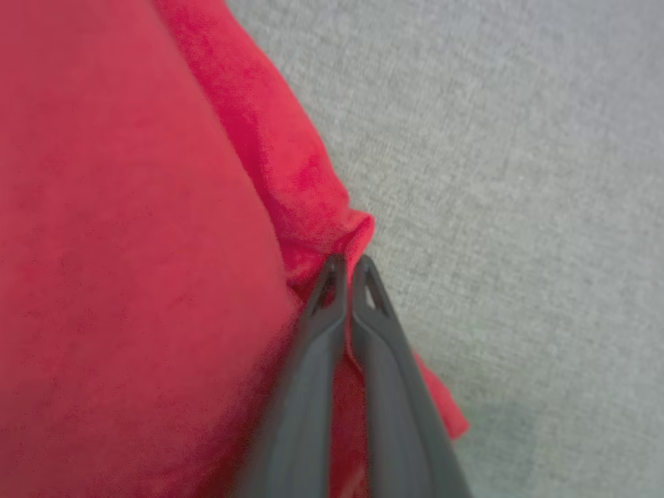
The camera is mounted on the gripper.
### Less than 4 centimetres from the camera: is that where the surface at (214, 67) is? (yes/no)
no

### distance camera the surface at (480, 249)
11.0 centimetres

### Estimate how far from the lens the surface at (490, 139) is.
11.2 centimetres

### Where along the depth axis is the surface at (368, 44), counting from the camera?
11.0 centimetres

### Estimate how far from the lens the surface at (198, 84) is.
9.7 centimetres

### What distance is the surface at (559, 404) from the camera at?
11.2 centimetres

### Estimate how far from the lens the surface at (292, 269) is.
10.2 centimetres

